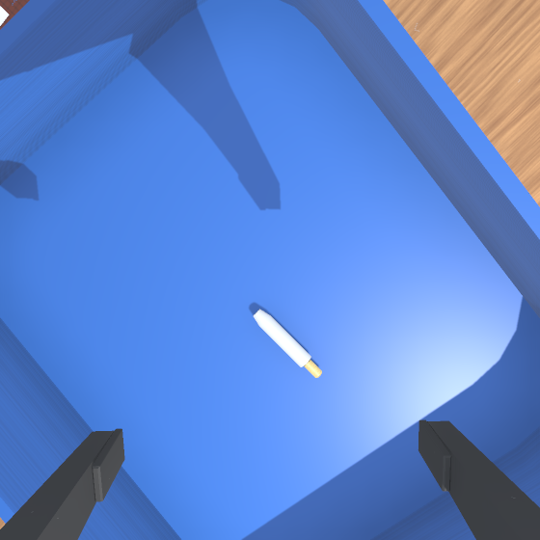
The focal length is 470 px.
Check: the bin @ (230, 217) nearer than 5.4 inches to camera? Write 1 for yes and 0 for no.
=> 0
Please give distance of the bin @ (230, 217) from pixel (372, 129). I need it in inches.
=> About 3.6 inches, straight-line.
How far is the plug @ (286, 342) from where the picture was taken, in inches?
=> I'd say 10.4 inches.
